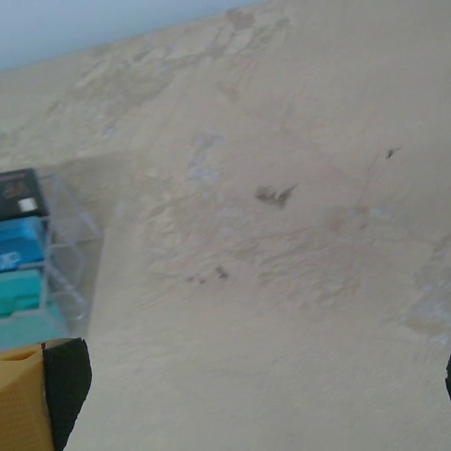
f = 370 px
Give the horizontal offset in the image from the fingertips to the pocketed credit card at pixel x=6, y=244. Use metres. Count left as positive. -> 0.192
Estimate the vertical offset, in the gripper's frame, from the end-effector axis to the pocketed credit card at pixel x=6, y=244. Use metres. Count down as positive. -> 0.063
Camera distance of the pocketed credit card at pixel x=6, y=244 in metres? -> 0.269
